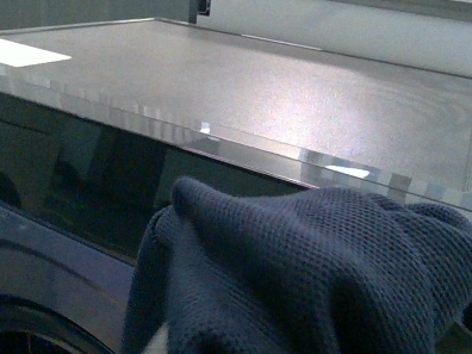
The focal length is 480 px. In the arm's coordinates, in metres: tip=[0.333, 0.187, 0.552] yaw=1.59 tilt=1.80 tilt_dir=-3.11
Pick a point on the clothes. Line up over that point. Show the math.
Clothes: at (328, 271)
Spot straight below the gripper: below the image
Gap right in the image ≈ 0.001 m
Gap up in the image ≈ -0.035 m (measured parallel to the ground, though from here the point appears above the landing spot)
Image right, in the arm's axes = (cos(yaw), sin(yaw)) = (cos(1.59), sin(1.59)) = (-0.019, 1.000)
Image up, in the arm's axes = (-sin(yaw), cos(yaw)) = (-1.000, -0.019)
Move = gap right * image right + gap up * image up = 0.001 * (-0.019, 1.000) + (-0.035) * (-1.000, -0.019) = (0.035, 0.002) m
New position = tip + move = (0.333, 0.187) + (0.035, 0.002) = (0.368, 0.189) m
Length of the move = sqrt(0.035^2 + 0.002^2) = 0.035 m
Lined up to begin with (within 0.02 m)? 0.035 >= 0.02, so no
